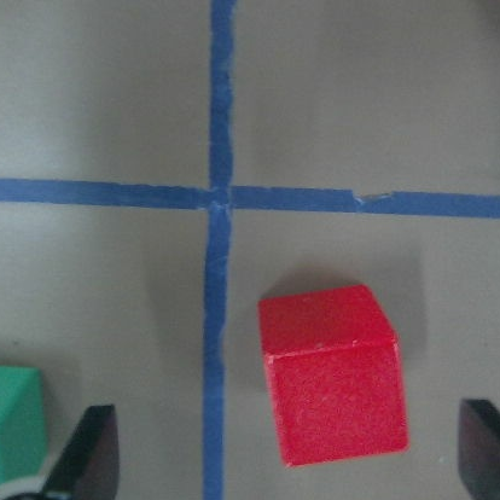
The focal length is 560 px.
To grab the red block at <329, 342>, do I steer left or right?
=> right
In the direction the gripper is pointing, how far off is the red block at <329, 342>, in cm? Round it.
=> 5 cm
